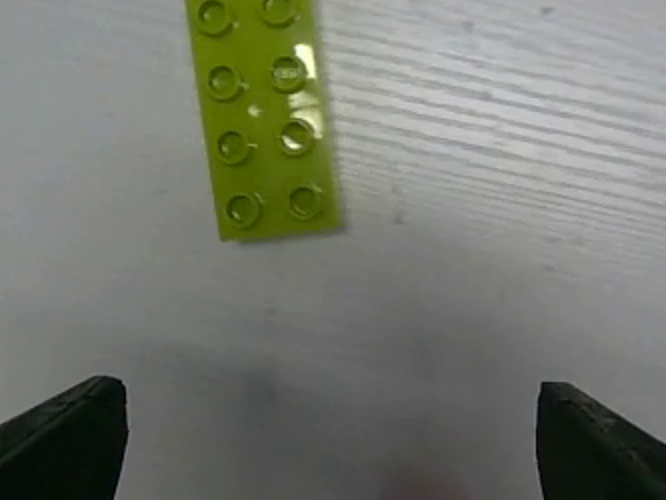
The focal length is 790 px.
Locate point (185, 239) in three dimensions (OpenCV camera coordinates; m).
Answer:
(-0.042, -0.003, 0.228)

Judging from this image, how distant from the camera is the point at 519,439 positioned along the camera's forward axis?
221mm

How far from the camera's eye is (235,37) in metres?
0.203

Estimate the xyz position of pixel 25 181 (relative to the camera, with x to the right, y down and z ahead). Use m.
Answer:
(-0.090, -0.020, 0.233)

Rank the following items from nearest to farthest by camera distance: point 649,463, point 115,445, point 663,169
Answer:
point 649,463 < point 115,445 < point 663,169

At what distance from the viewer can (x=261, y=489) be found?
0.757 ft

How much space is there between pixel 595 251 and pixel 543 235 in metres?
0.015

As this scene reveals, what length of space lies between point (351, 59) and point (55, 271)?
0.346ft

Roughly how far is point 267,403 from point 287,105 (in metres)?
0.086

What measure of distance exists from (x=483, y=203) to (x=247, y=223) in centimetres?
6.5

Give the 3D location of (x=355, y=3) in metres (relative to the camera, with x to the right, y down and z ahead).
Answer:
(0.006, -0.067, 0.218)

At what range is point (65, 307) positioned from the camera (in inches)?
9.21

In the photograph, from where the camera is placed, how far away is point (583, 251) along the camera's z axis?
21.5cm

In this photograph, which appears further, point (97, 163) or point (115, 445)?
point (97, 163)

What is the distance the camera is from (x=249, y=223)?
204 millimetres

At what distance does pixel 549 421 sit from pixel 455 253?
0.292ft

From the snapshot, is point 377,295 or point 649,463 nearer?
point 649,463

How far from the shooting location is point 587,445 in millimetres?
112

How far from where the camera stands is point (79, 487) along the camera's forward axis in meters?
0.124

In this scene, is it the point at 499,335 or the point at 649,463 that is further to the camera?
the point at 499,335

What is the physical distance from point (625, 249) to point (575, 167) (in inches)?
1.04

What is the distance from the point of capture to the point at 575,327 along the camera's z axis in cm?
21.7

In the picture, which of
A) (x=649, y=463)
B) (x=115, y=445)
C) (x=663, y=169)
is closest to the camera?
(x=649, y=463)
